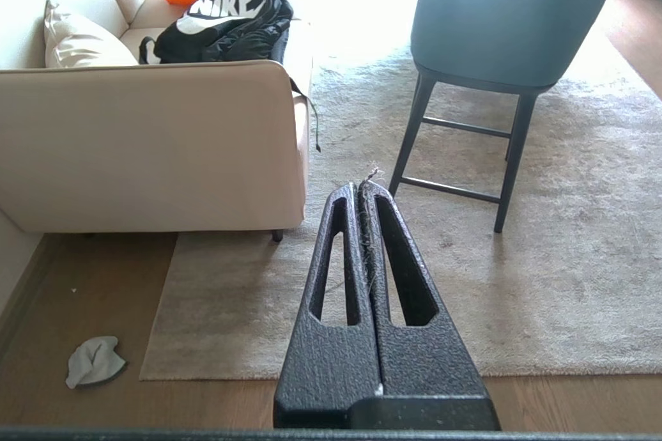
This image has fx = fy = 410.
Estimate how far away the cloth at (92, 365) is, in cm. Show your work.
Physical span ≈ 11.7 cm
Endpoints: (85, 342), (99, 383)
Span in pixels = √((99 − 85)² + (383 − 342)²) = 43 px
Distance from the camera = focal length × physical span ÷ span in pixels = 410 × 11.7 ÷ 43 = 111.6 cm
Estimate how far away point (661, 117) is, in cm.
170.5
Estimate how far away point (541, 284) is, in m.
1.226
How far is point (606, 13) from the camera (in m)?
2.308
